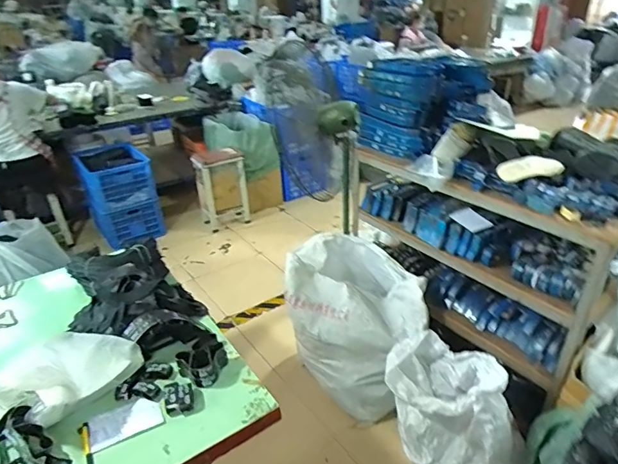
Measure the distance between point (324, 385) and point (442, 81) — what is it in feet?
4.64

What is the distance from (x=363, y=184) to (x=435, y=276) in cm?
68.5

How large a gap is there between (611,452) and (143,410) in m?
0.99

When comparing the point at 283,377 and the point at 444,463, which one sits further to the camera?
the point at 283,377

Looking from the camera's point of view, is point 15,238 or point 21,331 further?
point 15,238

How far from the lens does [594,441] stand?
79.3cm

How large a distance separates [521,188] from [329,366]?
1.04 metres

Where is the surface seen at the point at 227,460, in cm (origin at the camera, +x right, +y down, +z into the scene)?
(-30.5, 86.0, 163.2)

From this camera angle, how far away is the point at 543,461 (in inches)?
52.37

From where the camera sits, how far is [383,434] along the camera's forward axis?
1.73m

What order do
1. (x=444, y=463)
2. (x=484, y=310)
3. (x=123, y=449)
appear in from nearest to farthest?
(x=123, y=449) → (x=444, y=463) → (x=484, y=310)

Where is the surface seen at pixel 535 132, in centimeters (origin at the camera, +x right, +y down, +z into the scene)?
(89.5, -39.2, 165.6)

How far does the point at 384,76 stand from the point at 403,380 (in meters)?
1.19

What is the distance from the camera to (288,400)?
1928mm

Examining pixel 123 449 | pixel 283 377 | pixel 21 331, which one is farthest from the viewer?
pixel 283 377

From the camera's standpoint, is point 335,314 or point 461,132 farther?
point 335,314

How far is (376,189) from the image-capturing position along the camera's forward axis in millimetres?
2000

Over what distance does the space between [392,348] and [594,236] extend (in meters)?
0.84

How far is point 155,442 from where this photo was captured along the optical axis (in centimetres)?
96.5

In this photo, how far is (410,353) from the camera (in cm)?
166.5

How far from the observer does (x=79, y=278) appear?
1.36 meters

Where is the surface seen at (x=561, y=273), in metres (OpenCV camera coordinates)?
(0.830, 0.136, 1.357)

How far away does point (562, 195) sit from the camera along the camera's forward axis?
1.31m
